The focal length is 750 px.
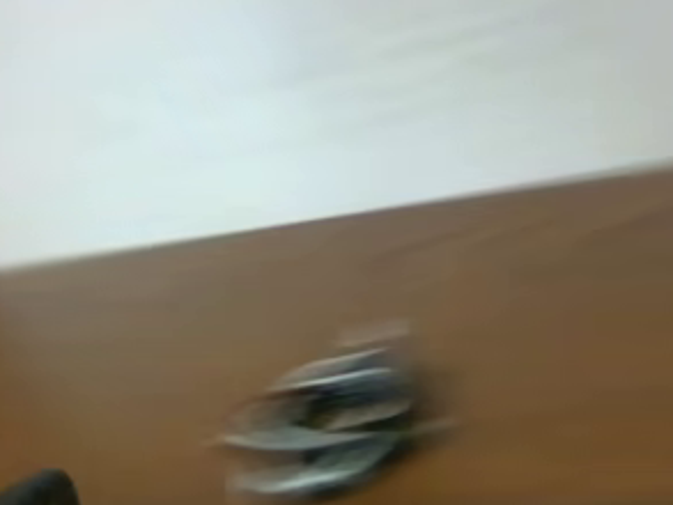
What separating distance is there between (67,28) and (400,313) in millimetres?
477

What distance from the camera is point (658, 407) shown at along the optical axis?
34.5 cm

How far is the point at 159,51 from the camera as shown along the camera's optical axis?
0.741 m

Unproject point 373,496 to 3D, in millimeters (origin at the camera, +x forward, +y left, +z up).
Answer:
(371, -20, -123)

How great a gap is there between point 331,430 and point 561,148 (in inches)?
13.39

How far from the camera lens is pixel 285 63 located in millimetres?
683

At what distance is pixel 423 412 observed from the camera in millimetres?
415

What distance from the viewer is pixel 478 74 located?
1.989 feet

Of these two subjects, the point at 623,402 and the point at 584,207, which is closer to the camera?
the point at 623,402

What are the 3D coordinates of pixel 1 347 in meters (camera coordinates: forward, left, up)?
(0.755, 0.314, -0.092)

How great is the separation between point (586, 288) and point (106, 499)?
32.0 centimetres

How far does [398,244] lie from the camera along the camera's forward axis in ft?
2.053

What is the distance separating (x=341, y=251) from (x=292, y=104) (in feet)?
0.490

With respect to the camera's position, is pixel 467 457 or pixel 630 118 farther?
pixel 630 118

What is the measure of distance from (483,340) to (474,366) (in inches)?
1.03

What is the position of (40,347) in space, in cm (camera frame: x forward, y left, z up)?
(71.8, 26.5, -8.7)

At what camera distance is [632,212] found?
1.717 ft

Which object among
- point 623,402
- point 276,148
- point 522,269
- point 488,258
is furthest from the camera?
point 276,148

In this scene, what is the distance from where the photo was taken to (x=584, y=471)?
32.9 centimetres

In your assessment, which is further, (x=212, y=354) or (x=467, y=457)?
(x=212, y=354)

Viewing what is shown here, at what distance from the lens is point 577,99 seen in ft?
1.898

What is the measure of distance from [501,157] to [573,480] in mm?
359

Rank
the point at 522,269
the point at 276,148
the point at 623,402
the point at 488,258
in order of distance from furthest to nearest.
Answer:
1. the point at 276,148
2. the point at 488,258
3. the point at 522,269
4. the point at 623,402
